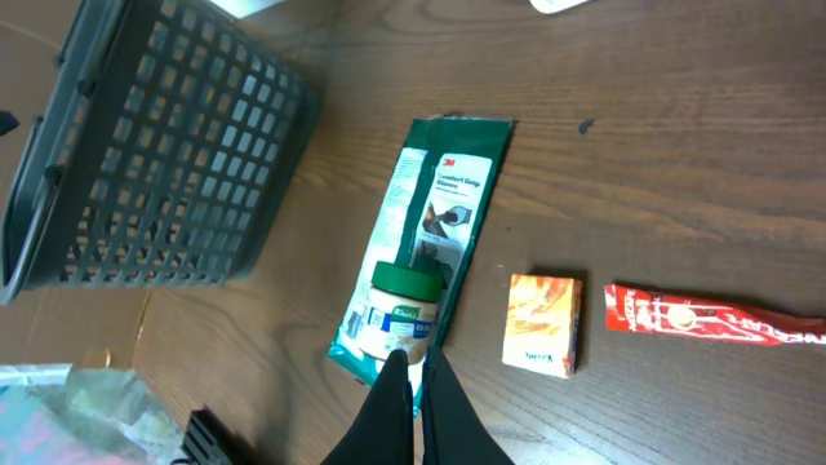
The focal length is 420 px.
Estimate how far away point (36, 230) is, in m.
0.428
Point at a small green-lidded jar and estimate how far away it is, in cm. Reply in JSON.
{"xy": [405, 314], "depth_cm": 36.9}
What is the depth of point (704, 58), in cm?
31.6
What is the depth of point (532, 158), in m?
0.392
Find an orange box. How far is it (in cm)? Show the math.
Pixel: (543, 324)
Edges: (537, 373), (546, 275)
Size in the image = √((546 - 537)² + (373 - 275)²) = 98 px
True size ≈ 7.6 cm
Depth = focal length · true size / size in the image = 420 · 7.6 / 98 = 32.6 cm
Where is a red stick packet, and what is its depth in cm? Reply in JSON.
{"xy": [715, 317], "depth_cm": 26.8}
